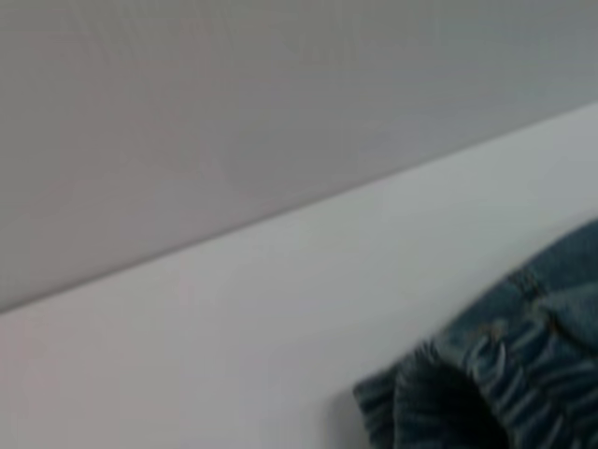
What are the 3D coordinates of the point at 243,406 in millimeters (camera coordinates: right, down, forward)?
(-23, 84, 269)

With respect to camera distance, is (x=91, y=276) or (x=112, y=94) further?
(x=91, y=276)

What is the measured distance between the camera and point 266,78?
275mm

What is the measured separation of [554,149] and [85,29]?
10.17 inches

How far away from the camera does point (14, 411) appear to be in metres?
0.295

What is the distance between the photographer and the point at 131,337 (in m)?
0.310

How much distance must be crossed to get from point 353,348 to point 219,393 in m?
0.068

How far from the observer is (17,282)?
0.325m

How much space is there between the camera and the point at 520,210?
30.9 centimetres

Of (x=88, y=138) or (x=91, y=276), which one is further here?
(x=91, y=276)

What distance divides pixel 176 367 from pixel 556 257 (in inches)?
7.64

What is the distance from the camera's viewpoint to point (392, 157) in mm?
337

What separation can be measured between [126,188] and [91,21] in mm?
90

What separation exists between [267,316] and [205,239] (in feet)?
0.229

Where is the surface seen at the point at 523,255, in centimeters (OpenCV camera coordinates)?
(11.7, 1.4, 29.0)

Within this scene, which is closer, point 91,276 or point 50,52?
point 50,52

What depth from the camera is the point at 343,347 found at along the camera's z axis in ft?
0.910

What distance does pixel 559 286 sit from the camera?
261 millimetres

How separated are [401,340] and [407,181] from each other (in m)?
0.108

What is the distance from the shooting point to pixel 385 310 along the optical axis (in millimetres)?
286

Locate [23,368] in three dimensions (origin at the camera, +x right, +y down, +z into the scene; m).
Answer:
(-0.146, 0.076, 0.312)
